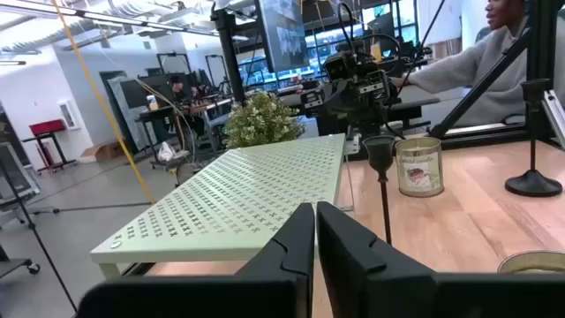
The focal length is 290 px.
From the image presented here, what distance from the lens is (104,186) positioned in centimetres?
412.0

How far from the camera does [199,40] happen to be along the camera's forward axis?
5100mm

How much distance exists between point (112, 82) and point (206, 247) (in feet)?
18.34

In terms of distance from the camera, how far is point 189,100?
463.8cm

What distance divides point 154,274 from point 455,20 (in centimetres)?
482.7

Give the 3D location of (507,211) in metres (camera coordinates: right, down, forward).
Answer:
(0.324, 0.073, 0.412)

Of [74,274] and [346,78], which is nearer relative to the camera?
[346,78]

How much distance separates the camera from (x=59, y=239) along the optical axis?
105.42 inches

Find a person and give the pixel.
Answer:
(494,44)

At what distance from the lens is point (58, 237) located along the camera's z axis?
2.75 meters

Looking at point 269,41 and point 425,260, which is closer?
point 425,260

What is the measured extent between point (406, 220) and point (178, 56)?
5.28 meters

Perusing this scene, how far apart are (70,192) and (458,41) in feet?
19.91

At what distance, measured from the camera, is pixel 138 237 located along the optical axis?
262 millimetres

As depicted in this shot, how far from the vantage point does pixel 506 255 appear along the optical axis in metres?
0.33

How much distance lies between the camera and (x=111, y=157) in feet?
18.14

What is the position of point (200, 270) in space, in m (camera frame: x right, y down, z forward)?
(-0.130, 0.169, 0.441)

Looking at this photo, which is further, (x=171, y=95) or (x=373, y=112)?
(x=171, y=95)
